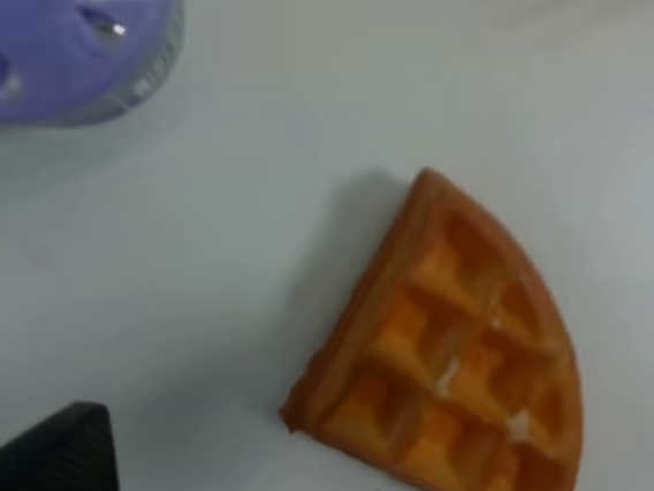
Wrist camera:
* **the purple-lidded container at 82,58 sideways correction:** left 6.2 cm
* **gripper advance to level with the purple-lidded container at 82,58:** 4.7 cm
